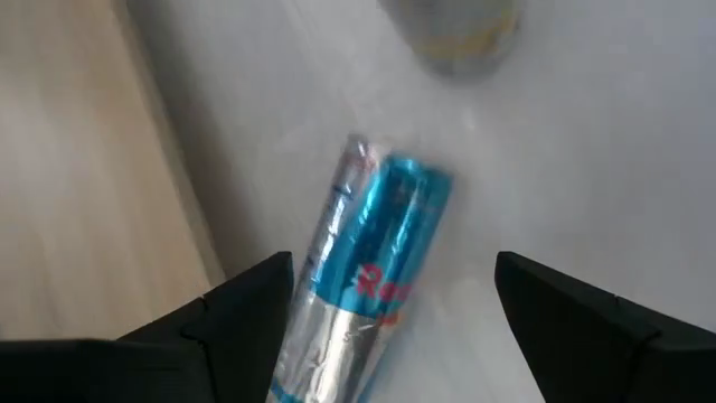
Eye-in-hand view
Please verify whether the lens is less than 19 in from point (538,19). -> Yep
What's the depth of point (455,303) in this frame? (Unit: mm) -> 206 mm
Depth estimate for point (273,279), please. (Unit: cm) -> 8.8 cm
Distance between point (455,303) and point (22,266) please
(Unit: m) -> 0.316 m
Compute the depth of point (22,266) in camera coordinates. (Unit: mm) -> 270 mm
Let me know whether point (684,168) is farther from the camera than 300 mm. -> Nope
